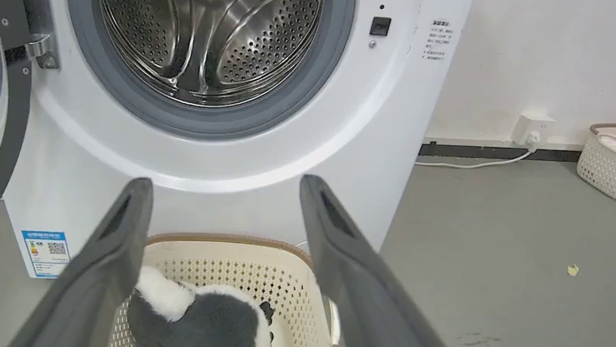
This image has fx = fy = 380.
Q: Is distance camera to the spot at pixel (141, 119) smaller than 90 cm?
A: yep
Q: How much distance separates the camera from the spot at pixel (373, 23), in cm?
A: Estimated at 46.9 cm.
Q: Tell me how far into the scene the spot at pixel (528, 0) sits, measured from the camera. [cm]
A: 104.6 cm or so.
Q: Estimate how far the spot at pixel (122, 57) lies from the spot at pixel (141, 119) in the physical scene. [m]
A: roughly 0.085 m
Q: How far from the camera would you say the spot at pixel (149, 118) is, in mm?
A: 478 mm or so.
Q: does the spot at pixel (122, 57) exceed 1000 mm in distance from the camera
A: nope
